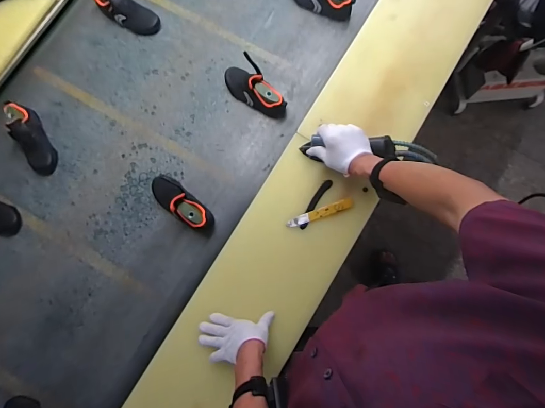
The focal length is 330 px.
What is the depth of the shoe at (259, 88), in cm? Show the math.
Opposite edges: (233, 66), (276, 119)
Actual size across the view ~ 17.6 cm
Apparent size = sqrt((276 - 233)**2 + (119 - 66)**2) = 68 px
Depth = focal length * actual size / apparent size = 330 * 17.6 / 68 = 85.4 cm
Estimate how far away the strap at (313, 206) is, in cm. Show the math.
Opposite edges: (329, 179), (299, 228)
Actual size across the view ~ 13.9 cm
Apparent size = sqrt((329 - 299)**2 + (228 - 179)**2) = 57 px
Depth = focal length * actual size / apparent size = 330 * 13.9 / 57 = 80.5 cm
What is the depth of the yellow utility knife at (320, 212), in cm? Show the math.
Opposite edges: (286, 226), (353, 200)
Actual size across the view ~ 17.3 cm
Apparent size = sqrt((353 - 286)**2 + (226 - 200)**2) = 72 px
Depth = focal length * actual size / apparent size = 330 * 17.3 / 72 = 79.3 cm
